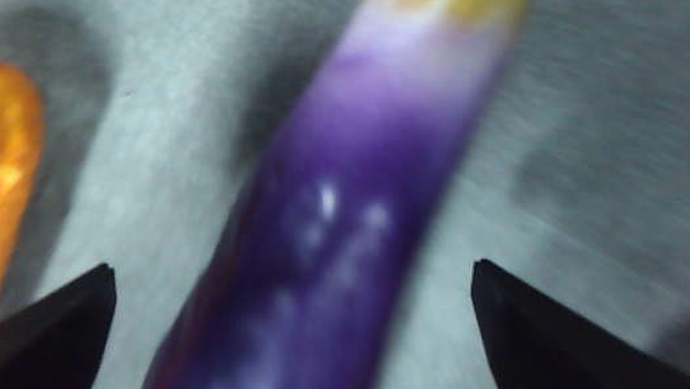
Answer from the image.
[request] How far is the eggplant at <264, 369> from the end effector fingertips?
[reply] approximately 0.019 meters
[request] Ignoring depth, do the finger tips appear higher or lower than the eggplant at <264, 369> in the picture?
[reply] higher
